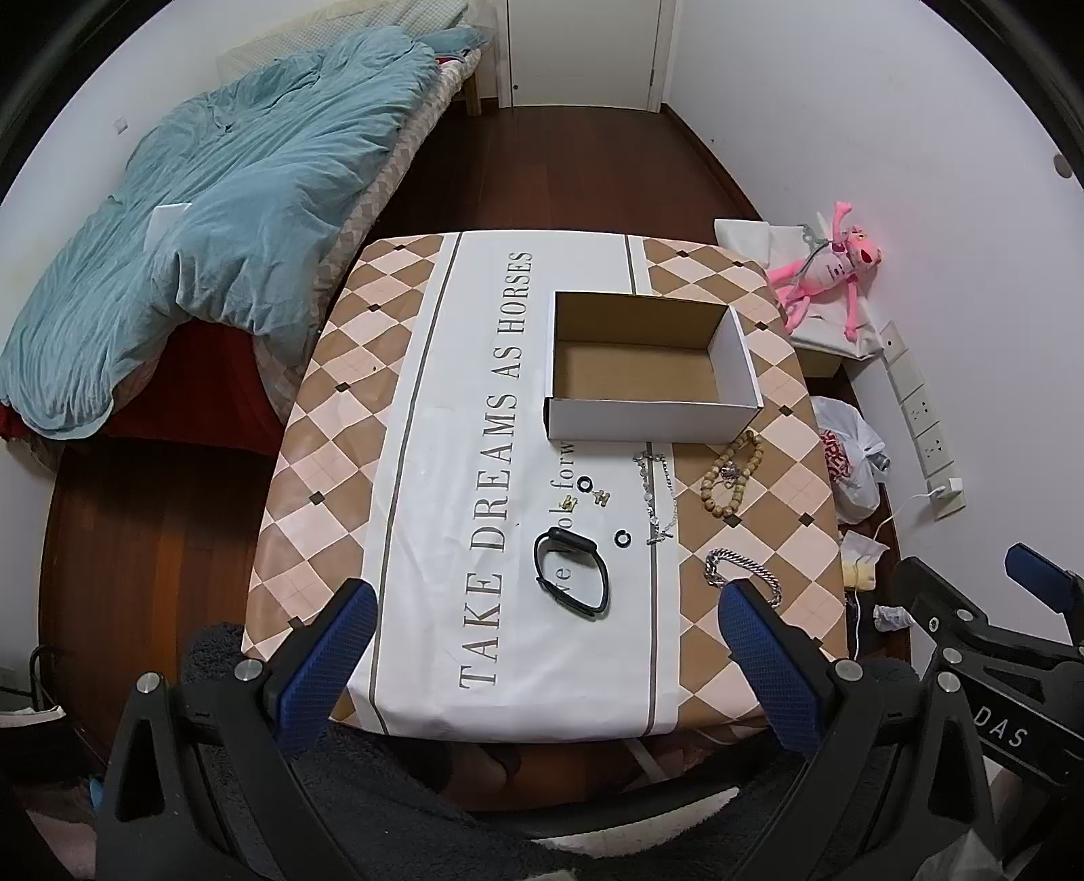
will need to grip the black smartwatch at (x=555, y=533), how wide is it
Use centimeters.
6.7 cm.

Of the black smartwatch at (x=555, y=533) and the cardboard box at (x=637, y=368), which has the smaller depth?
The black smartwatch.

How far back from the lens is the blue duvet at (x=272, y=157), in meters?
0.399 m.

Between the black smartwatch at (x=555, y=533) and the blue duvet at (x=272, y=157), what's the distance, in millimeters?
669 mm.

